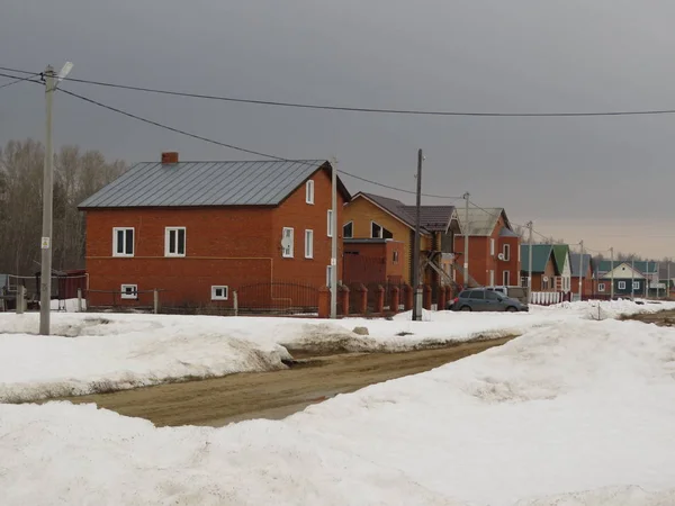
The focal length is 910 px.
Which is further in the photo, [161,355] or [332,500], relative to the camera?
[161,355]

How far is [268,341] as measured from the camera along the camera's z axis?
70.9 feet

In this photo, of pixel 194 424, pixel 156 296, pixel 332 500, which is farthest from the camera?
pixel 156 296

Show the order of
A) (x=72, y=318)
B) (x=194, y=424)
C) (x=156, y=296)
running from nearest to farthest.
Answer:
(x=194, y=424) < (x=72, y=318) < (x=156, y=296)

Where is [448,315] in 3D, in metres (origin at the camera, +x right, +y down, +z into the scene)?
(5.25, 2.96, 43.34)

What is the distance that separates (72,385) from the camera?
15.5 meters

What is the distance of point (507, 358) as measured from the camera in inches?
646

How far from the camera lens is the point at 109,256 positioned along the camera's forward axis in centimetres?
4581

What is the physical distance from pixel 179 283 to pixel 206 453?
3726 centimetres

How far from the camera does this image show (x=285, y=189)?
44125 millimetres

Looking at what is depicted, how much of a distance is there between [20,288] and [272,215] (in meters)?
12.6

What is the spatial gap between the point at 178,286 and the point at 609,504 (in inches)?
1512

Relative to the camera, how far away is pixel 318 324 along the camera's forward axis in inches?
1011

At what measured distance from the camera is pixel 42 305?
23344mm

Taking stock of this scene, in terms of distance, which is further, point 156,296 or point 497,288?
point 497,288

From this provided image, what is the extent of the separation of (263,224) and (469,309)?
1403cm

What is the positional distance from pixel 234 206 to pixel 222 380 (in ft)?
87.1

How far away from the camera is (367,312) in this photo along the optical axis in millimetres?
43906

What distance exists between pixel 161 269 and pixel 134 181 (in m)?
6.35

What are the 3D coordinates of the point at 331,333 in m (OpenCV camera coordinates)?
(-0.17, 2.18, 24.83)

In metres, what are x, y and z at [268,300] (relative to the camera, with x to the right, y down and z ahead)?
(-3.19, 2.20, 42.12)

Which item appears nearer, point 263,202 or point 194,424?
point 194,424

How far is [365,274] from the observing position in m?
52.8
